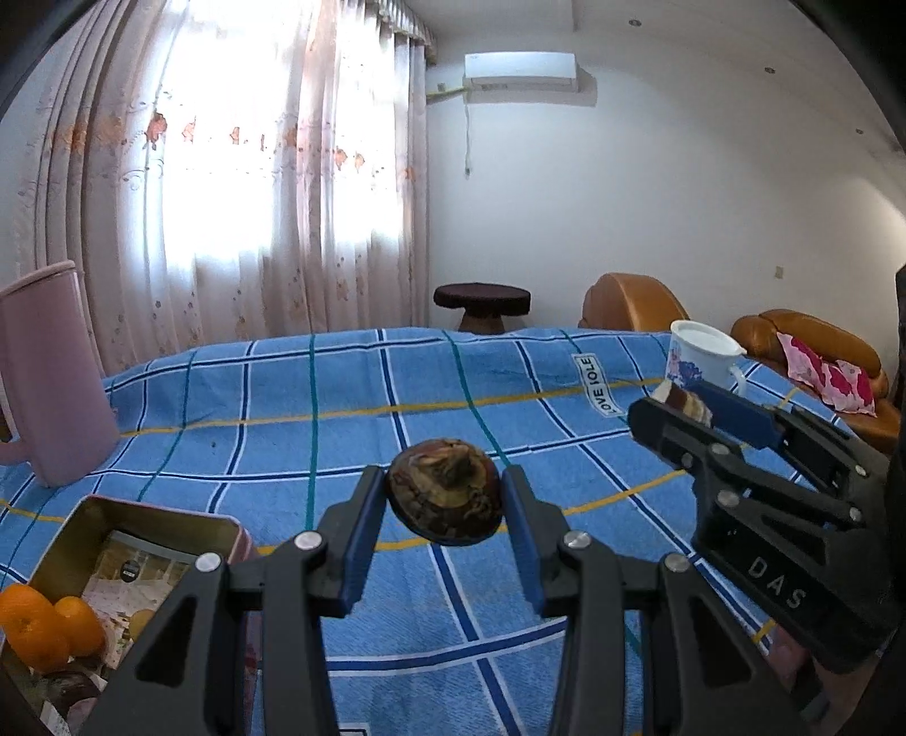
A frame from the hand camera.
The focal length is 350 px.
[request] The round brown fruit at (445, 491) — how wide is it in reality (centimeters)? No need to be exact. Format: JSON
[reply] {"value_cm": 4}
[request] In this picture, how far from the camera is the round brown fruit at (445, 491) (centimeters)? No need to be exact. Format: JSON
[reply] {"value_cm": 11}
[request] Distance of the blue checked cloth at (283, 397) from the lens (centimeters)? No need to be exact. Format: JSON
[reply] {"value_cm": 33}
